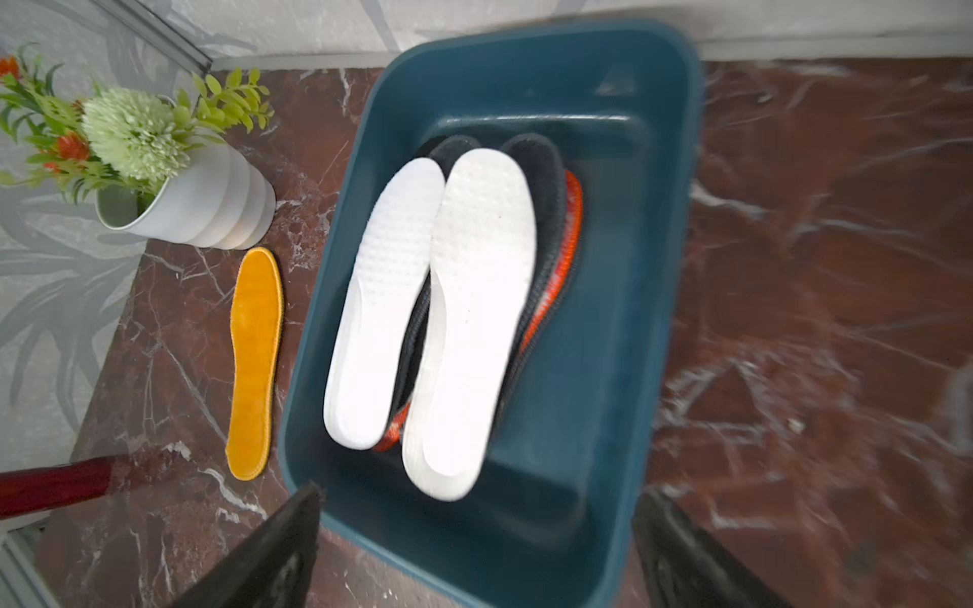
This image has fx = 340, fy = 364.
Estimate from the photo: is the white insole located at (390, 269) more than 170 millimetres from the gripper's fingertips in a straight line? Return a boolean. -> true
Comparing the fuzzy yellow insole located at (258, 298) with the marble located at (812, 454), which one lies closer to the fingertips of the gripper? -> the marble
